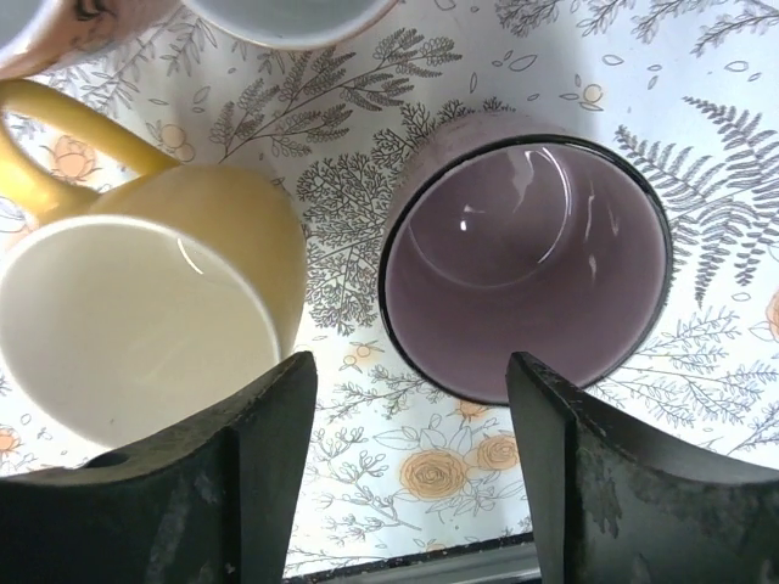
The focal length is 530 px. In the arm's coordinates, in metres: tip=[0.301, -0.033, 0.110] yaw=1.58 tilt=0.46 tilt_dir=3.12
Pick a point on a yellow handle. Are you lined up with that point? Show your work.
Yellow handle: pixel (52, 200)
Spot straight below the gripper: (410, 322)
Error right in the picture ≈ -0.093 m
Error up in the picture ≈ 0.047 m
Picture right, in the arm's axes = (cos(yaw), sin(yaw)) = (cos(1.58), sin(1.58)) = (-0.009, 1.000)
Picture up, in the arm's axes = (-sin(yaw), cos(yaw)) = (-1.000, -0.009)
Move = error right × picture right + error up × picture up = -0.093 × (-0.009, 1.000) + 0.047 × (-1.000, -0.009) = (-0.046, -0.093) m
Goal = tip + move = (0.301, -0.033) + (-0.046, -0.093) = (0.255, -0.126) m
Length of the move = √((-0.046)² + (-0.093)²) = 0.104 m
Lined up (within 0.02 m)? 0.104 ≥ 0.02, so no
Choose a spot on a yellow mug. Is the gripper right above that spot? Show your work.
Yellow mug: pixel (145, 304)
Spot straight below the gripper: (410, 322)
Error right in the picture ≈ -0.100 m
Error up in the picture ≈ -0.004 m
Picture right, in the arm's axes = (cos(yaw), sin(yaw)) = (cos(1.58), sin(1.58)) = (-0.009, 1.000)
Picture up, in the arm's axes = (-sin(yaw), cos(yaw)) = (-1.000, -0.009)
Move = error right × picture right + error up × picture up = -0.100 × (-0.009, 1.000) + (-0.004) × (-1.000, -0.009) = (0.005, -0.100) m
Goal = tip + move = (0.301, -0.033) + (0.005, -0.100) = (0.306, -0.133) m
Length of the move = √(0.005² + (-0.100)²) = 0.100 m
Lined up (within 0.02 m)? 0.100 ≥ 0.02, so no
